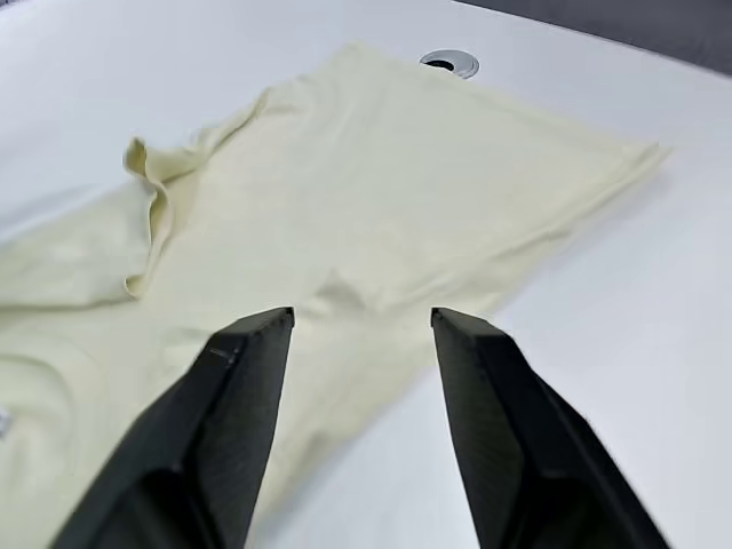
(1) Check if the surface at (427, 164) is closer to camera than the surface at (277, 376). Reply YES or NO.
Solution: NO
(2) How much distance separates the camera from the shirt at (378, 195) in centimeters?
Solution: The shirt at (378, 195) sits about 26.3 centimetres away.
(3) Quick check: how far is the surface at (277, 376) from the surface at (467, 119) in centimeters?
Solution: roughly 29.4 centimetres
